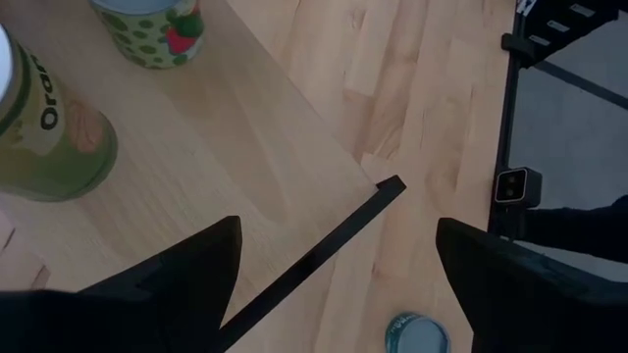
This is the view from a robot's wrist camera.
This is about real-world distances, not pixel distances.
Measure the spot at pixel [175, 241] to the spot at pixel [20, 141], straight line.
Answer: 3.9 inches
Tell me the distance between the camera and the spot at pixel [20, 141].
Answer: 4.8 inches
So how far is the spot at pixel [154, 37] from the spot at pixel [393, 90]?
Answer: 12.8 inches
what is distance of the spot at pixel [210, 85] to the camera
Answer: 8.9 inches
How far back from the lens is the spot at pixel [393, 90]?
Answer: 17.1 inches
